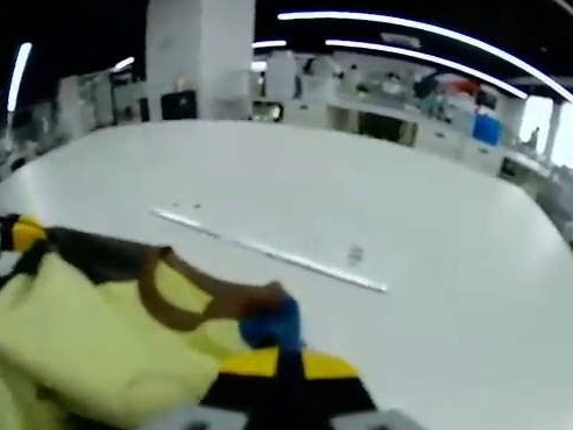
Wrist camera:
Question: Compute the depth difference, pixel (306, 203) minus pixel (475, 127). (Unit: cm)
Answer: -136.3

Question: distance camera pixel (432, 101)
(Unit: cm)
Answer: 417.6

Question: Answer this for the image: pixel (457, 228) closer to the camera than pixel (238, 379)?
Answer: No

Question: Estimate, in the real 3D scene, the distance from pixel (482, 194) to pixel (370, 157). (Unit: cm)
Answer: 27.4

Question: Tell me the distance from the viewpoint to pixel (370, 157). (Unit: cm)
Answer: 52.4

